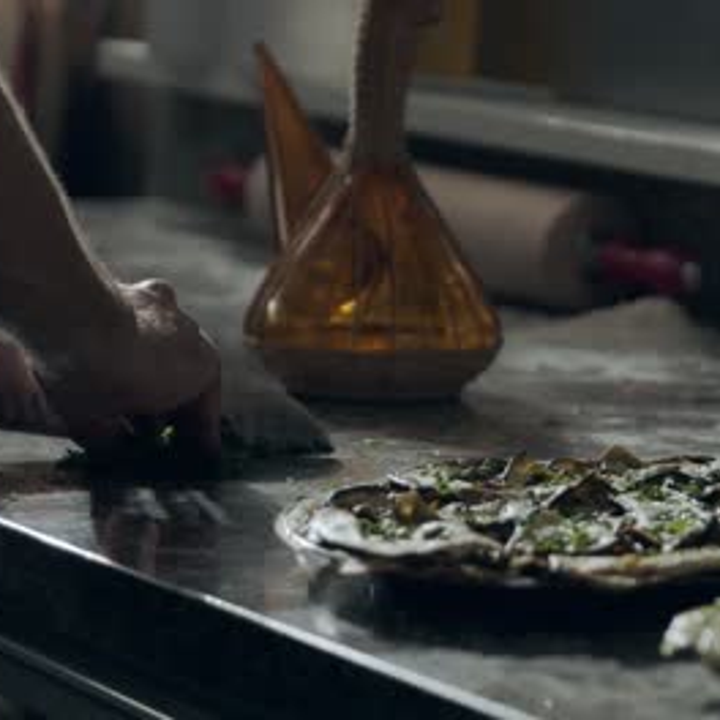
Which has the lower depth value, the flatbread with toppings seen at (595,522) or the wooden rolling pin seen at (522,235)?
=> flatbread with toppings
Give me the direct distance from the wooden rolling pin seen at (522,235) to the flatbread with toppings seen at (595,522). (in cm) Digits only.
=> 96.8
